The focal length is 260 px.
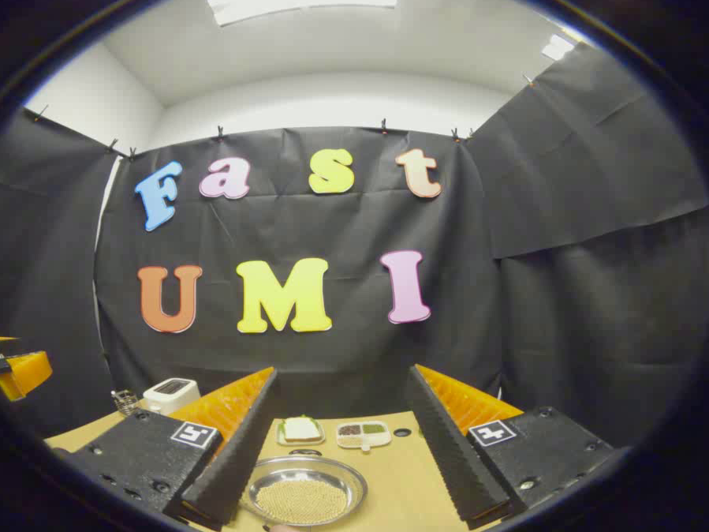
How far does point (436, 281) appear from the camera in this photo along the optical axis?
0.983 metres

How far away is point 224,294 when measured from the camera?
907 mm

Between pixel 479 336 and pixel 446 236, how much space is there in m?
0.495

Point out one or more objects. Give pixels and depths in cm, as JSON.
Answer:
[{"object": "divided tray", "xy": [363, 433], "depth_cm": 61.0}, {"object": "sandwich", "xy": [300, 430], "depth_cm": 60.1}]

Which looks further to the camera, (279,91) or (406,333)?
(279,91)

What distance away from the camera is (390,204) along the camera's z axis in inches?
40.74

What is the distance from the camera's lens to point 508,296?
890mm

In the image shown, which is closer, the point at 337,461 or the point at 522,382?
the point at 337,461

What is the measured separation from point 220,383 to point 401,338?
759 mm

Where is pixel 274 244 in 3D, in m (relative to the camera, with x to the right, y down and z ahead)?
(-0.319, -0.100, 0.974)

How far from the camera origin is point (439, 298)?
97.7 centimetres

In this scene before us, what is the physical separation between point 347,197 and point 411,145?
48.8 cm

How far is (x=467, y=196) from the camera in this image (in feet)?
3.472

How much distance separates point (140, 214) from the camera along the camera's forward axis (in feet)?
2.635

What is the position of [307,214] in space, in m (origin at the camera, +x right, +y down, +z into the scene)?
(-0.188, -0.241, 1.010)

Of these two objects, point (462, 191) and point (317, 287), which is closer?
point (317, 287)

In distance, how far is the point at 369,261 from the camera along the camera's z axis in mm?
993

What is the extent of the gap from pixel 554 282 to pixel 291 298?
0.976 metres
